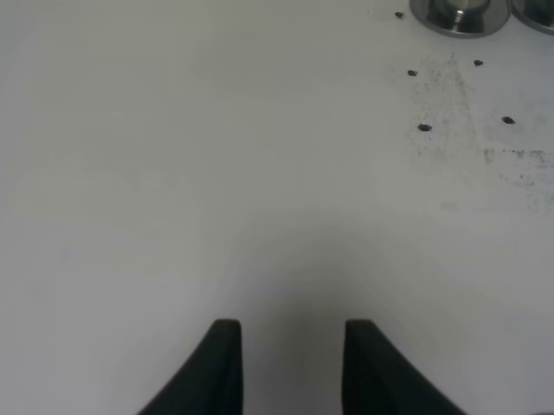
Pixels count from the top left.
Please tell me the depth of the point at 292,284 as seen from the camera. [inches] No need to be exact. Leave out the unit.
13

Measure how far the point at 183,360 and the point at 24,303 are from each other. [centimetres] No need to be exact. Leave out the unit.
10

